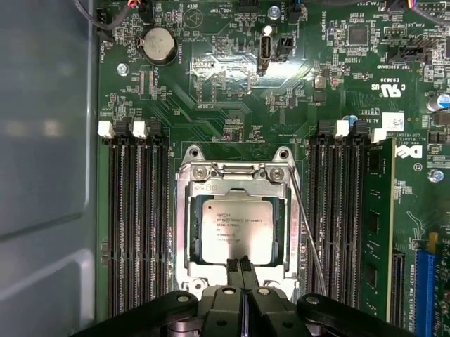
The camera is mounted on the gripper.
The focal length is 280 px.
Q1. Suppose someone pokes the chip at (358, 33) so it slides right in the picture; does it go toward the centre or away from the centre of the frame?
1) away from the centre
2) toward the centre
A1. 1

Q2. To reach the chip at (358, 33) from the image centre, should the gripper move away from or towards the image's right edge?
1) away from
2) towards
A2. 2

